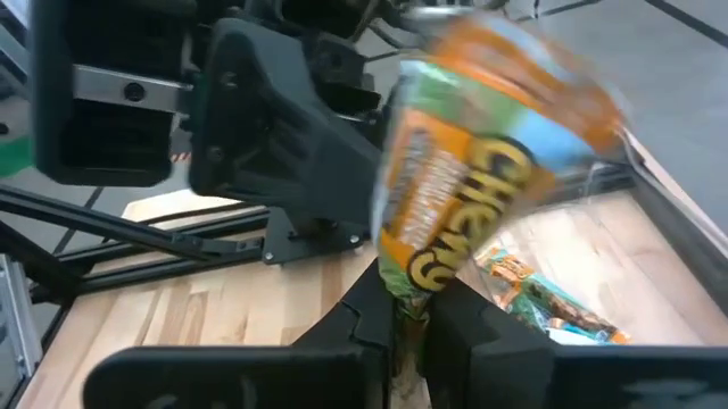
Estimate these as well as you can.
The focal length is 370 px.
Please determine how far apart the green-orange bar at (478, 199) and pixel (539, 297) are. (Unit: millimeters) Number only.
287
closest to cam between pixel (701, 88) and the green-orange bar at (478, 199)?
green-orange bar at (478, 199)
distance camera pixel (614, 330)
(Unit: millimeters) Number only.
294
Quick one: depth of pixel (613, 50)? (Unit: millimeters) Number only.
1916
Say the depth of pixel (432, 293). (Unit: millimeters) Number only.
78
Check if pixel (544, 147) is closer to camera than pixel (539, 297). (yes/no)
yes
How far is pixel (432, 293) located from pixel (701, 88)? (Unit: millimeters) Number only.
2148
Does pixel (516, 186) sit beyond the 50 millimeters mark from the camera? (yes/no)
yes
